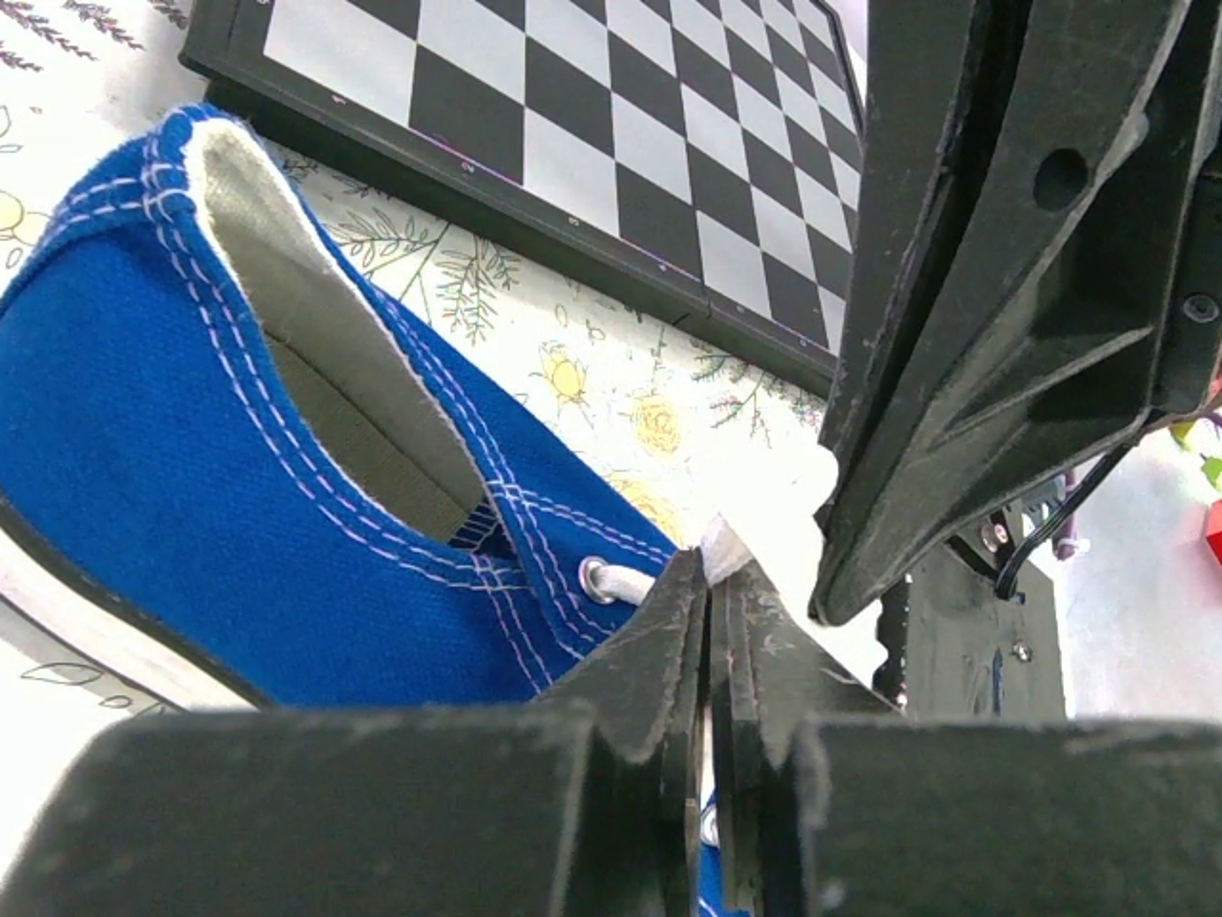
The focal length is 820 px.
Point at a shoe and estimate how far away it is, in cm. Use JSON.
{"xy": [247, 488], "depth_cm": 11.9}
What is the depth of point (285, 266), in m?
0.129
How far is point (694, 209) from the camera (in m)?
0.305
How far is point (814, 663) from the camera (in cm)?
9.1
